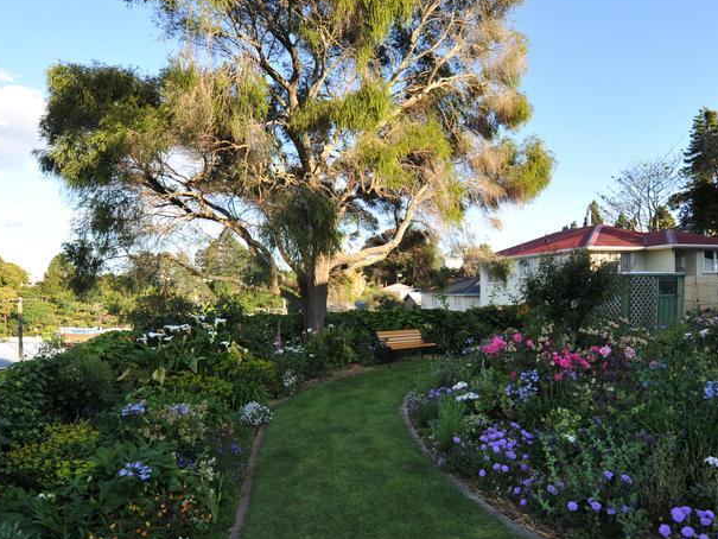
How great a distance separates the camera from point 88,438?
4299mm

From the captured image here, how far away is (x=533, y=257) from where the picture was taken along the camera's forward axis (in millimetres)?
19619

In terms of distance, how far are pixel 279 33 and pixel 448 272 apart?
62.4 ft

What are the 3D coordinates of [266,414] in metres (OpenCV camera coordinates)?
(-1.18, 1.91, 6.64)

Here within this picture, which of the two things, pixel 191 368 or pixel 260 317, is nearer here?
pixel 191 368

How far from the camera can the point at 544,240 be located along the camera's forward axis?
2205 centimetres

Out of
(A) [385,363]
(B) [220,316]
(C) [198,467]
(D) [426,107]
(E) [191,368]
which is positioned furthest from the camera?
(D) [426,107]

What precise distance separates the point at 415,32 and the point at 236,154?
5.38 m

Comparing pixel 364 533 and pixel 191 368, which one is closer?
pixel 364 533

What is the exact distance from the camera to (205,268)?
12.8m

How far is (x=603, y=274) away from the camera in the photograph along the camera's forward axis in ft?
29.9

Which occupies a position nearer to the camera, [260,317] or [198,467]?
[198,467]

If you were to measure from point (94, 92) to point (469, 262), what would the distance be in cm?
986

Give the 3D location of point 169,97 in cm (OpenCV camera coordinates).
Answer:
(-391, -356, 1113)

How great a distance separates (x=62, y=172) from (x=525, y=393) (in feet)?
35.7

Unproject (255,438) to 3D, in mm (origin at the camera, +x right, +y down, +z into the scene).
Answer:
(-1193, 2007, 6003)

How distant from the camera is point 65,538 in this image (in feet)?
9.74

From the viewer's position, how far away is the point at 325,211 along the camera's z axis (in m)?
11.2

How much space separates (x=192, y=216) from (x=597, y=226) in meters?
15.7

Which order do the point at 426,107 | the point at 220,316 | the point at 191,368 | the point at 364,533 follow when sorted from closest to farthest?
the point at 364,533 → the point at 191,368 → the point at 220,316 → the point at 426,107

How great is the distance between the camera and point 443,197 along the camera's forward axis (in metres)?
12.5

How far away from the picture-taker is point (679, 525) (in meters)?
2.94

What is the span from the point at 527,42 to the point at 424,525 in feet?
43.4
